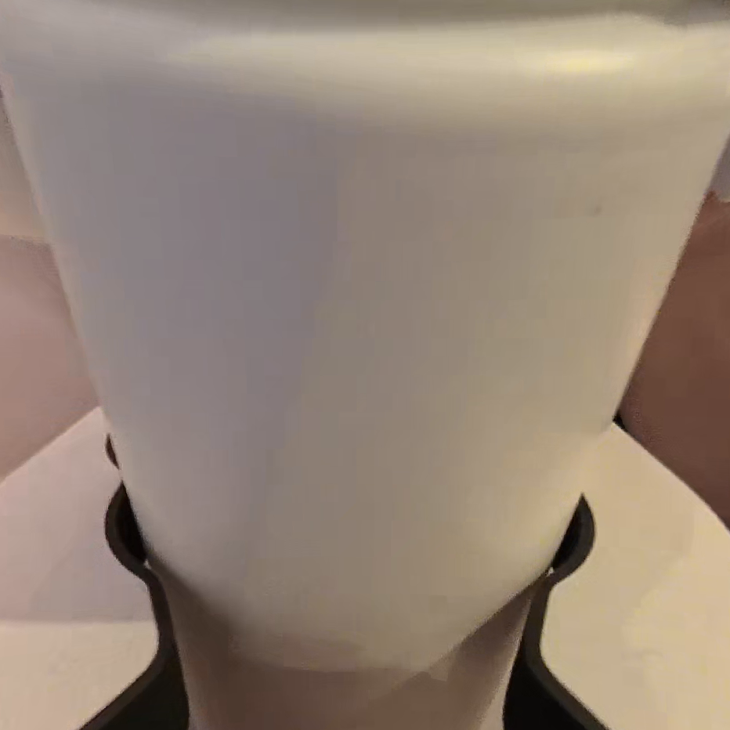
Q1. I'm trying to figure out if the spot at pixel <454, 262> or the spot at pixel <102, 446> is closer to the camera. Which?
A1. the spot at pixel <454, 262>

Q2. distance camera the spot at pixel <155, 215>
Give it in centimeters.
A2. approximately 5.4cm

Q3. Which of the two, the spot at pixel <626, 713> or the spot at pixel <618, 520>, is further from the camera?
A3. the spot at pixel <618, 520>

